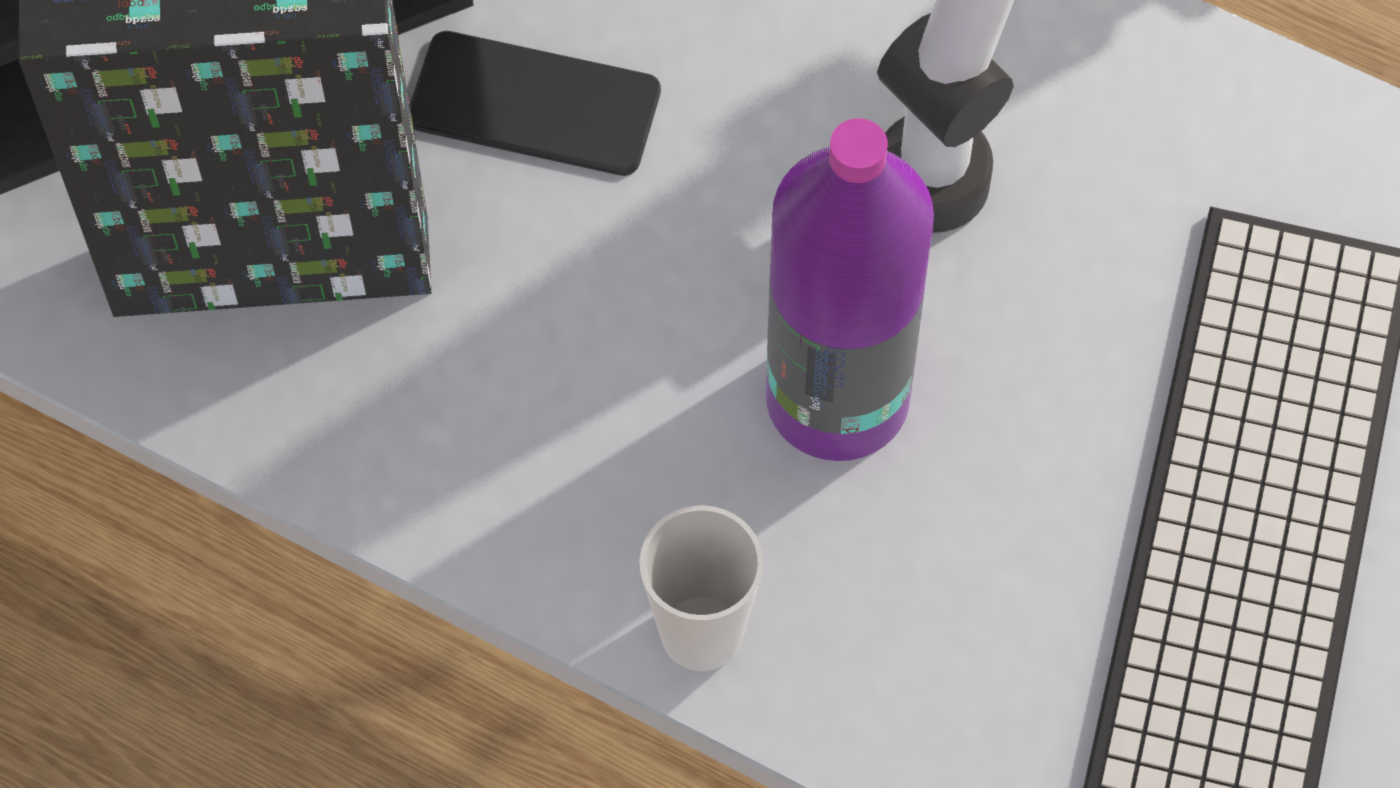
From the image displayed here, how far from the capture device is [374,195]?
1915mm

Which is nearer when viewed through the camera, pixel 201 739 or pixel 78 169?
pixel 78 169

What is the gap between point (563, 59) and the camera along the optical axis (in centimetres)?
209.7

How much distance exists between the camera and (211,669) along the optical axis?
260.1 centimetres

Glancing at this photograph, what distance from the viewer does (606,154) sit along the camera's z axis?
2.07m

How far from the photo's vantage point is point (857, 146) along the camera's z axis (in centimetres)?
172.3

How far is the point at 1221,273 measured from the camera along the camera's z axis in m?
2.02

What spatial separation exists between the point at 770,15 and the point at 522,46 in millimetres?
161

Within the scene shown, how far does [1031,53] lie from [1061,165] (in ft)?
0.27

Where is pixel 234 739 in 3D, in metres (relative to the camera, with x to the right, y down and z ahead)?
(-0.364, 0.270, 2.576)

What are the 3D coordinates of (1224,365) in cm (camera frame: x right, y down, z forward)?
(31.7, -1.7, 199.4)

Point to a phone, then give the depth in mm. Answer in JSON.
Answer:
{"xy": [535, 103], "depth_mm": 2083}

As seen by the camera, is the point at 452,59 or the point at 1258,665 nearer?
the point at 1258,665

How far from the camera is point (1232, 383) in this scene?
1989 millimetres

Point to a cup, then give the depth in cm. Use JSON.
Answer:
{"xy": [701, 581], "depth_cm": 192.9}

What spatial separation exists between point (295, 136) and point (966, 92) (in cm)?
38.9

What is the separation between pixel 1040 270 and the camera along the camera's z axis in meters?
2.04

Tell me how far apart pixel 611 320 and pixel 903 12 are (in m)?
0.29

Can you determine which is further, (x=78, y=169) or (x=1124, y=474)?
(x=1124, y=474)
